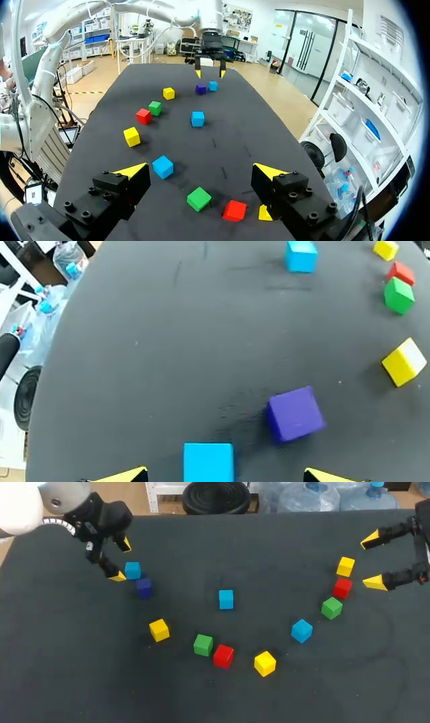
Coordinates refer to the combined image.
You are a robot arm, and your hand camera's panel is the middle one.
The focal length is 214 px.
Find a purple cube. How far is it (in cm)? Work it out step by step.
Location: (295, 413)
Endpoints: (286, 393), (301, 436)
Size in the image = sqrt((301 - 286)^2 + (436 - 393)^2) = 46 px
True size: about 3.0 cm
Depth = focal length * true size / size in the image = 214 * 3.0 / 46 = 14.0 cm
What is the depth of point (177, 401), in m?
0.173
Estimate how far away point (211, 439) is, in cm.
16.1
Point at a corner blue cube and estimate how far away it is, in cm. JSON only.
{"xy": [207, 466], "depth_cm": 12.6}
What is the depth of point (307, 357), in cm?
17.6
